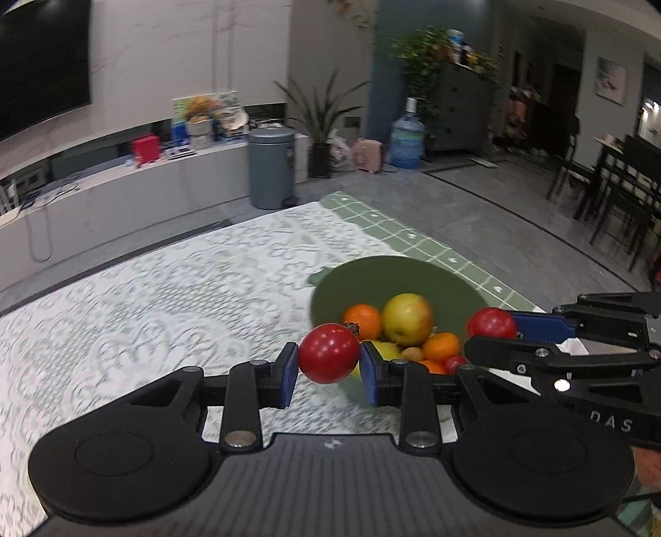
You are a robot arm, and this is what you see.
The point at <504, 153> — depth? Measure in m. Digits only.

3.6

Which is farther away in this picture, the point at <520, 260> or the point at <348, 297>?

point at <520, 260>

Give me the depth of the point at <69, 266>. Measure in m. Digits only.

1.1

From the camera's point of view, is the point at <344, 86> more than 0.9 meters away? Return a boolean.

True

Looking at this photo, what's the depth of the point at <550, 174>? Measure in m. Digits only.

3.2

